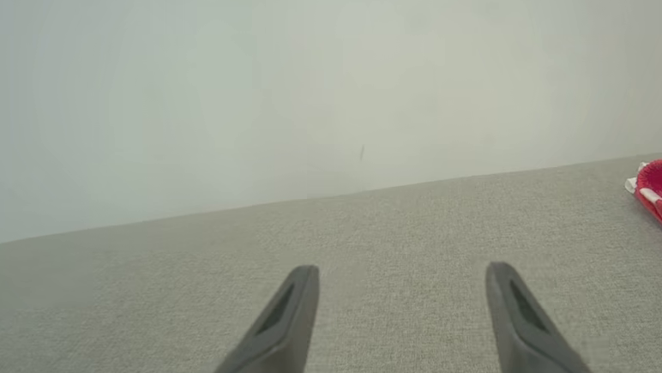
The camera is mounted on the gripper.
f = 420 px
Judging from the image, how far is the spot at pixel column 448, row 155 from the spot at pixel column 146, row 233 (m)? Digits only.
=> 0.391
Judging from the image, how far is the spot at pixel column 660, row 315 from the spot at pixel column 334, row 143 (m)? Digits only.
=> 0.498
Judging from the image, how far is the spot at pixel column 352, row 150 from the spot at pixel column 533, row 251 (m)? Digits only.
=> 0.393
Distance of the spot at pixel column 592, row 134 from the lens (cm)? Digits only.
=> 53.6
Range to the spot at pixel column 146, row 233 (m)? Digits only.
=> 0.488
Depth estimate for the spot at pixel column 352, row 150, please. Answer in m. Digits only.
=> 0.634
